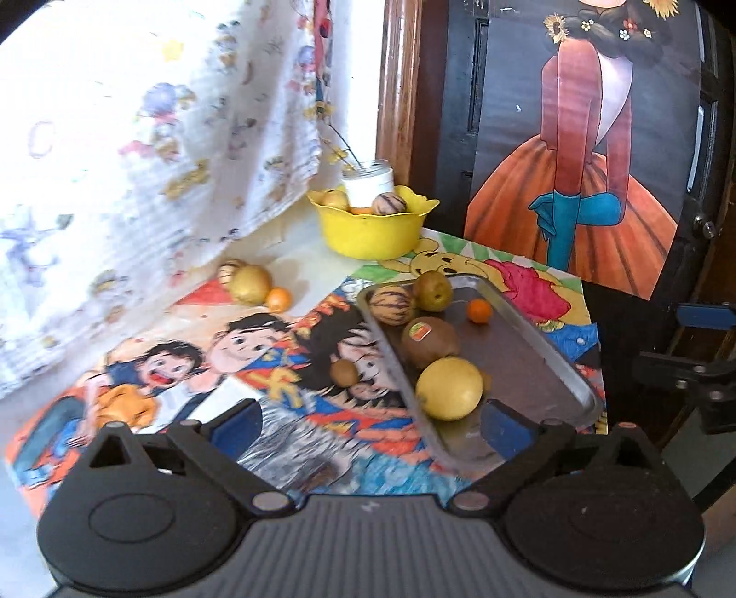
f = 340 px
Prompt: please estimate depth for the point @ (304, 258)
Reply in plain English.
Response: Somewhere near 56.6 cm.

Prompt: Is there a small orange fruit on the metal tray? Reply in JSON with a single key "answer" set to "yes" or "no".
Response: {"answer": "yes"}

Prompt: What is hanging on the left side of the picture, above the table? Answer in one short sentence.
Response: It is a white cloth printed with small colourful figures.

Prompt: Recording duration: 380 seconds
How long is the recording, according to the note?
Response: 380 seconds

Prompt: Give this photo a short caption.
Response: Fruit on a poster-covered table

